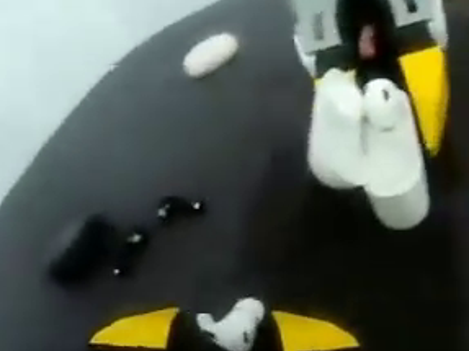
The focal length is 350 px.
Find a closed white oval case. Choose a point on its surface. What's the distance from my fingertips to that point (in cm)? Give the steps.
Where the fingertips would meet: pixel (219, 288), depth ~ 12.4 cm
Closed white oval case: pixel (211, 54), depth ~ 36.2 cm
Ahead = object depth - fingertip depth = 36.2 - 12.4 = 23.8 cm
Right of the fingertips ~ -1.3 cm
Down from the fingertips ~ -15.9 cm
Straight-line distance = sqrt(ahead**2 + right**2 + down**2) = sqrt(23.8**2 + (-1.3)**2 + (-15.9)**2) = 28.7 cm
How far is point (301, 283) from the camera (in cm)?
13.2
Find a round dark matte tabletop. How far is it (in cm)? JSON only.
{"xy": [20, 291], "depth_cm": 25.0}
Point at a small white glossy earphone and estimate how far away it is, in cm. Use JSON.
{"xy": [234, 324], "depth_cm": 11.8}
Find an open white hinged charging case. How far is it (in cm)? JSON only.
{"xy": [366, 144], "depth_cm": 12.6}
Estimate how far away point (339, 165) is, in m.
0.11
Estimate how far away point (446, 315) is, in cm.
8.8
